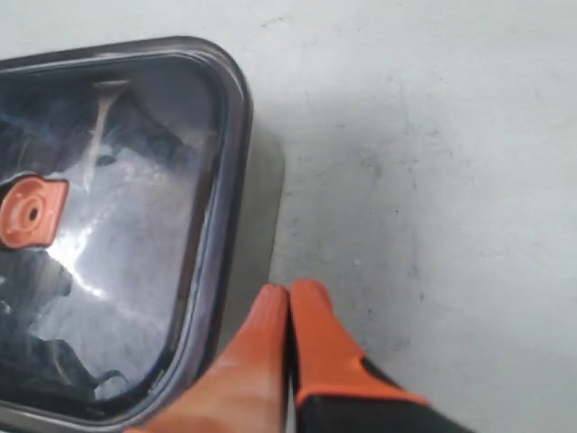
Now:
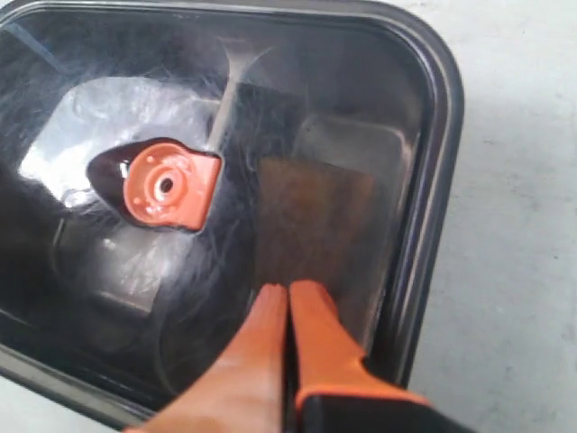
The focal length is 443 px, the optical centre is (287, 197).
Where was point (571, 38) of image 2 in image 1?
[396, 29]
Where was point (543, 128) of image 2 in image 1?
[380, 107]
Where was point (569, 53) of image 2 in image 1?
[396, 42]
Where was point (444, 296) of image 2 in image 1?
[317, 258]
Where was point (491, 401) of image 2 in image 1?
[359, 339]
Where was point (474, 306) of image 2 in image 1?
[340, 262]
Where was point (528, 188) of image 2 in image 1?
[373, 158]
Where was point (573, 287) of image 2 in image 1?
[413, 233]
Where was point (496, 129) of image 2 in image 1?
[345, 113]
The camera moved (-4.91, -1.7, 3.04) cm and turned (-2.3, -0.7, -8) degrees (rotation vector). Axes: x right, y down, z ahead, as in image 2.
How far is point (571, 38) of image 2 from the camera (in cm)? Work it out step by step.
Same point in image 1: (396, 29)
Lens distortion: small
With the camera's turn undone = (396, 29) rotated by (2.3, 0.7, 8) degrees = (428, 25)
Disparity in x = 428 - 571 = -143 px
Pixels from centre = 428 - 287 = 141 px
Depth = (focal length * move right - pixels from centre * move ahead) / disparity = (443 * (-4.91) - 141 * 3.04) / (-143) = (-2175.13 - 428.64) / (-143) = -2603.77 / (-143) = 18.2 cm
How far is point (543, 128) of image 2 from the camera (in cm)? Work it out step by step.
Same point in image 1: (380, 107)
Lens distortion: small
With the camera's turn undone = (380, 107) rotated by (2.3, 0.7, 8) degrees = (399, 103)
Disparity in x = 399 - 543 = -144 px
Pixels from centre = 399 - 287 = 112 px
Depth = (focal length * move right - pixels from centre * move ahead) / disparity = (443 * (-4.91) - 112 * 3.04) / (-144) = (-2175.13 - 340.48) / (-144) = -2515.61 / (-144) = 17.5 cm
